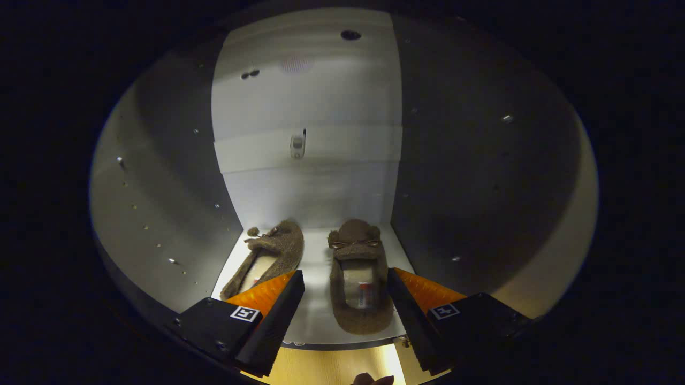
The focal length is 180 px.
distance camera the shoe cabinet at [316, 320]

around 18.0 centimetres

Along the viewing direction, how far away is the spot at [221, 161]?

around 26.4 centimetres

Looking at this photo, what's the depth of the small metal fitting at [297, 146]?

around 26.3 centimetres

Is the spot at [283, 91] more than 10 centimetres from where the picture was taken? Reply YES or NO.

YES

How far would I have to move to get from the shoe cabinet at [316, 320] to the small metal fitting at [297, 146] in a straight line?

around 30.0 centimetres

